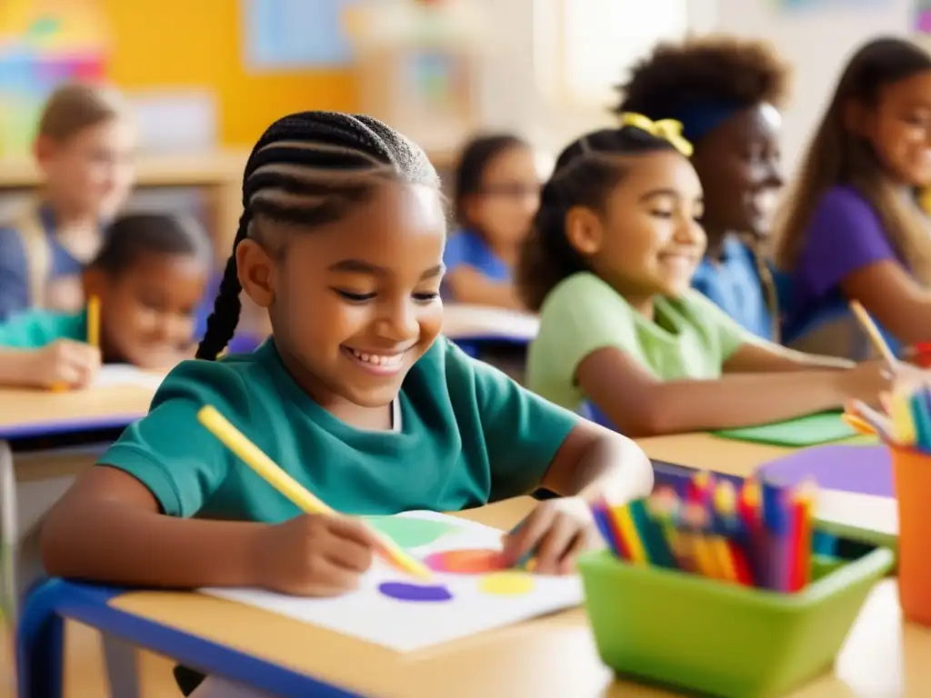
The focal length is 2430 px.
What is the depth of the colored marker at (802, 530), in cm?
128.2
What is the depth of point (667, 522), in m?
1.307
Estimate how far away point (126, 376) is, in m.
2.675
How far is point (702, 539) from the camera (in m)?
1.295
